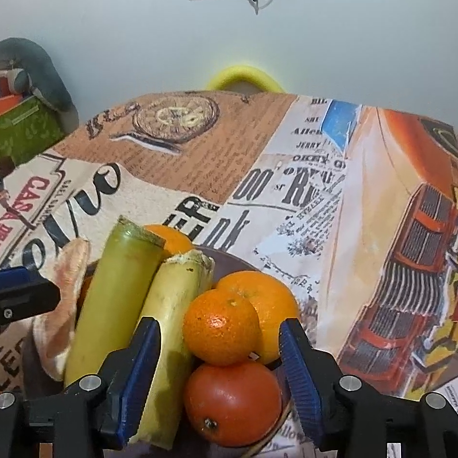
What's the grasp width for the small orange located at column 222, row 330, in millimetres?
37 mm
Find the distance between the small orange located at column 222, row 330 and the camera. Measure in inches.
Roughly 5.2 in.
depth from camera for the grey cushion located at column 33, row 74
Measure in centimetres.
Somewhere near 104.4 cm.
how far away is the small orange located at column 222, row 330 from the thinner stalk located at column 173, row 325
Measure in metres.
My estimate is 0.031 m.
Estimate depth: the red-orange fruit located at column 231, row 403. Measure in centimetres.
12.5 cm.
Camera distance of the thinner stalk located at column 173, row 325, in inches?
6.0 in.
